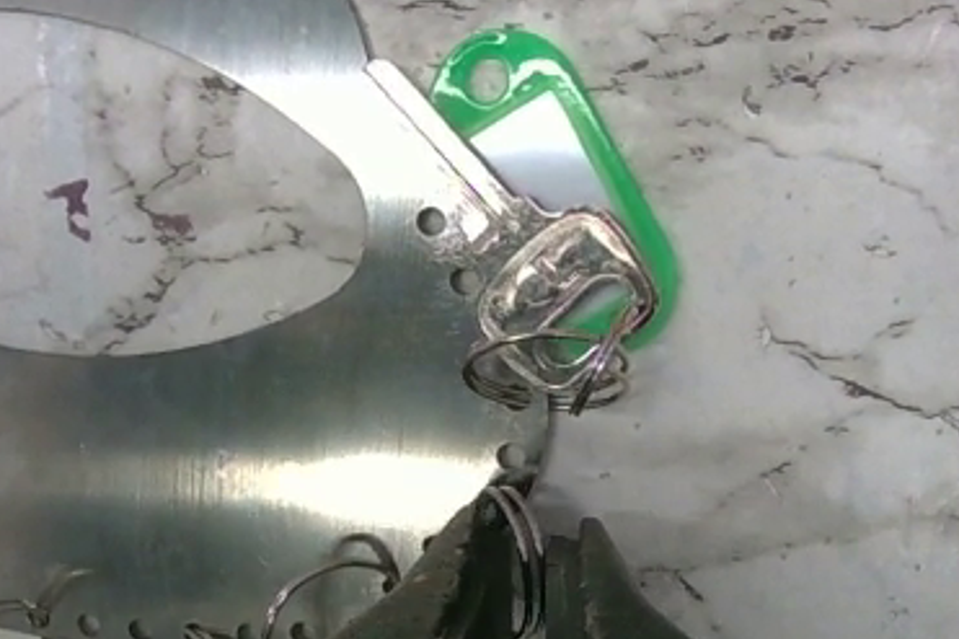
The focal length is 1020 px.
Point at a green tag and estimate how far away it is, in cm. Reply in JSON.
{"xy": [536, 133], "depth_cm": 14.2}
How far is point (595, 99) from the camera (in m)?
0.140
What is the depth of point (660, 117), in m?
0.139
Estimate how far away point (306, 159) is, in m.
0.149
